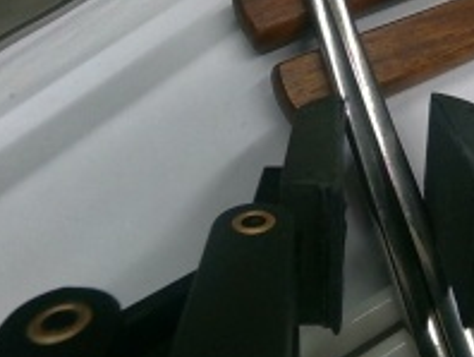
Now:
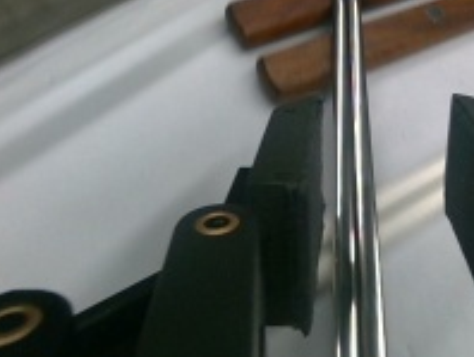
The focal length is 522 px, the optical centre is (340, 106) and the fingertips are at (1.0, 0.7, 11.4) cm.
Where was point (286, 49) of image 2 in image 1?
[310, 51]
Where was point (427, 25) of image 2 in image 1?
out of view
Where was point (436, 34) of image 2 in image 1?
out of view
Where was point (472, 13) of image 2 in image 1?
out of view
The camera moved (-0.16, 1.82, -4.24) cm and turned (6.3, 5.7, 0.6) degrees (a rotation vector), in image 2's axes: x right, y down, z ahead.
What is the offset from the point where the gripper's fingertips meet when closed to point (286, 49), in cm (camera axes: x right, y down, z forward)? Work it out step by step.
Same point in image 1: (310, 51)
Lens distortion: small
Without the rotation = (310, 51) rotated by (-6.3, -5.7, -0.6) degrees = (257, 109)
Parallax in y = 109 - 49 = 60 px
Pixels from centre = 109 - 106 = 3 px
Depth = (focal length · move down - pixels from centre · move ahead) / parallax = (522 · 1.82 - 3 · (-4.24)) / 60 = (950.04 - (-12.72)) / 60 = 962.76 / 60 = 16.0 cm
Right of the camera = (x - centre x) · depth / focal length = (286 - 340) · 16.0 / 522 = -1.7 cm
Down from the camera = (y - centre y) · depth / focal length = (49 - 106) · 16.0 / 522 = -1.7 cm
From the fingertips = (right, down, depth) - fingertips = (-1.7, -1.7, 16.0) - (1.0, 0.7, 11.4) = (-2.7, -2.4, 4.6) cm
Is that point where the fingertips would close? no
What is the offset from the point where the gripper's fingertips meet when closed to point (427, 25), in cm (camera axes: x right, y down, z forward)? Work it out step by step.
Same point in image 1: out of view, so can't triangulate
Estimated depth ≈ 17.1 cm
Right of the camera = (x - centre x) · depth / focal length = (427 - 340) · 17.1 / 522 = 2.9 cm
Down from the camera = (y - centre y) · depth / focal length = (25 - 106) · 17.1 / 522 = -2.7 cm
From the fingertips = (right, down, depth) - fingertips = (2.9, -2.7, 17.1) - (1.0, 0.7, 11.4) = (1.9, -3.4, 5.7) cm
Is that point where the fingertips would close? no
